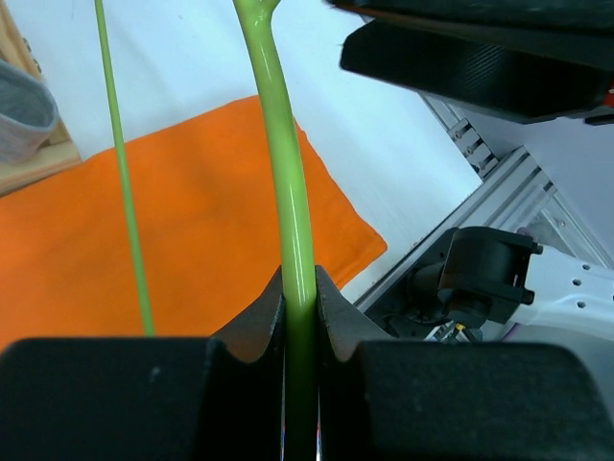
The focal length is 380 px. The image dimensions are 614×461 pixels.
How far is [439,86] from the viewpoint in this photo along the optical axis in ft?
0.48

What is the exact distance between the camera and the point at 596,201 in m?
0.56

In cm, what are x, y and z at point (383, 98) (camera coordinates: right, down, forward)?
(10.3, -18.4, 51.5)

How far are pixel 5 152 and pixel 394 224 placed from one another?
1.270ft

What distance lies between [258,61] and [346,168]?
0.35 m

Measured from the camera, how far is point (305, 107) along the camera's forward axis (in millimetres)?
468

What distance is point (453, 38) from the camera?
142mm

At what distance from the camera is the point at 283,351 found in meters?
0.11

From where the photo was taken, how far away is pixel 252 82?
0.45 meters

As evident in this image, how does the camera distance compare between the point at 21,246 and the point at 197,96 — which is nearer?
the point at 21,246

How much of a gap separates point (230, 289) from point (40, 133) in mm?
195

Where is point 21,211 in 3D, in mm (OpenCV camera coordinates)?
(-241, -18, 314)

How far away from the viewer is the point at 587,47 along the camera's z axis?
0.08 metres

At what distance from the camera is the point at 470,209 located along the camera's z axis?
52.1cm

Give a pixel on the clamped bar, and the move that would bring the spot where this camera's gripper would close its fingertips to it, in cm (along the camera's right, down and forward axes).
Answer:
(289, 192), offset (-0.2, -3.0, -4.1)

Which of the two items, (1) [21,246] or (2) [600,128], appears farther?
(2) [600,128]

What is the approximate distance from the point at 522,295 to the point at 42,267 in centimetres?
40.2

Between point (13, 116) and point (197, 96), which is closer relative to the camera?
point (13, 116)
